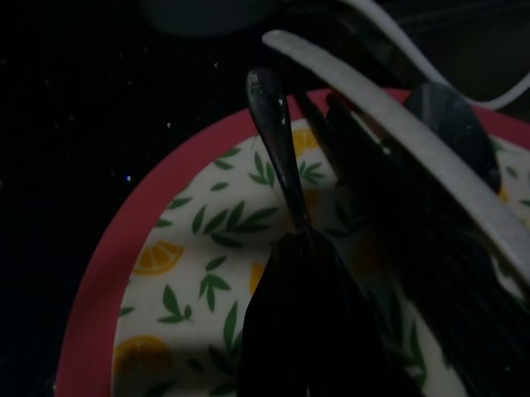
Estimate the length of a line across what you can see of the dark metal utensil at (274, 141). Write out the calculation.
True size ≈ 6.4 cm
Endpoints: (260, 68), (286, 203)
Size in pixels = sqrt((286 - 260)^2 + (203 - 68)^2) = 137 px
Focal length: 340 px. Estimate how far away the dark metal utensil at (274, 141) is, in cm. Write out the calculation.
Distance from the camera = focal length * true size / size in pixels = 340 * 6.4 / 137 = 15.9 cm
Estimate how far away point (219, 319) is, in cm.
12.0
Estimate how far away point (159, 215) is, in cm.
13.6
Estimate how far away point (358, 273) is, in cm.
12.2
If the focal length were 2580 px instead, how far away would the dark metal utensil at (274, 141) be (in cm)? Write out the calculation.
Distance from the camera = focal length * true size / size in pixels = 2580 * 6.4 / 137 = 120.5 cm
